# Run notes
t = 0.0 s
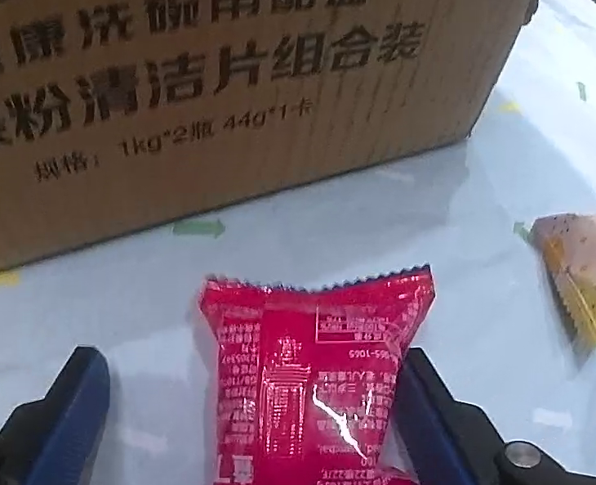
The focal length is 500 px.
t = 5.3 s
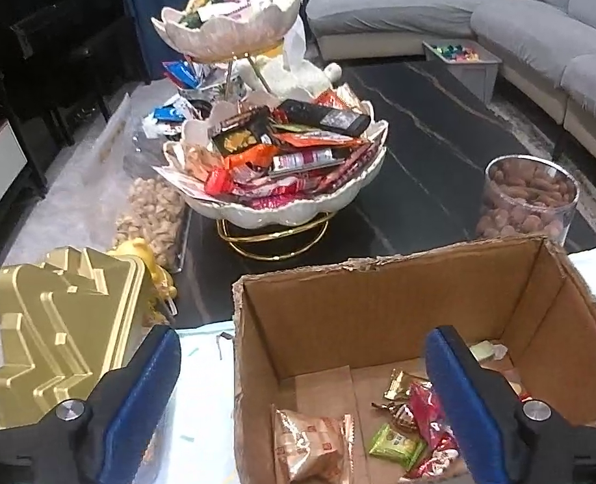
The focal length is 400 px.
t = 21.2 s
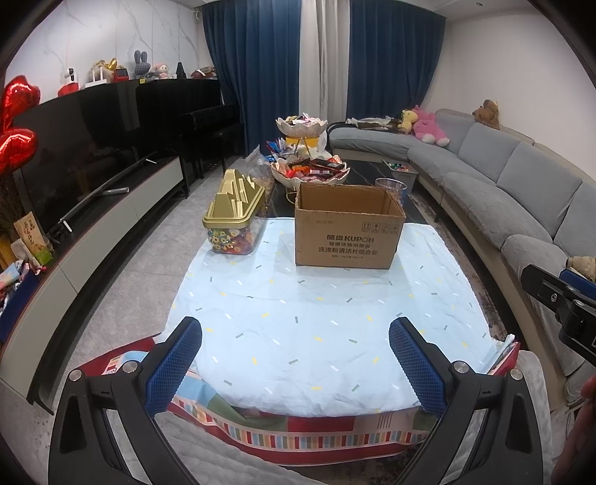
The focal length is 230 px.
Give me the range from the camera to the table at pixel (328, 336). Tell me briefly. Somewhere near 39.4 centimetres.
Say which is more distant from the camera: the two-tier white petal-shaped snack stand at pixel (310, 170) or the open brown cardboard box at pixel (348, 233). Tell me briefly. the two-tier white petal-shaped snack stand
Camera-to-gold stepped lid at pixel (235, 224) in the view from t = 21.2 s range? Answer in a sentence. Its depth is about 51.3 centimetres.
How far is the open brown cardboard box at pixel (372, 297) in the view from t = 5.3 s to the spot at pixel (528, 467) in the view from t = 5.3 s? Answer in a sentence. The distance is about 22.3 centimetres.
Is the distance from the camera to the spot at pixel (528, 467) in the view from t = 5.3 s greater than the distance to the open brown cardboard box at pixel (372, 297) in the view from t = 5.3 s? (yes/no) No.
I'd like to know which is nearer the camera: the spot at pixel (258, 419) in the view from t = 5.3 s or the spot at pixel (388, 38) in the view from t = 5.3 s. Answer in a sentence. The spot at pixel (258, 419) in the view from t = 5.3 s is closer to the camera.
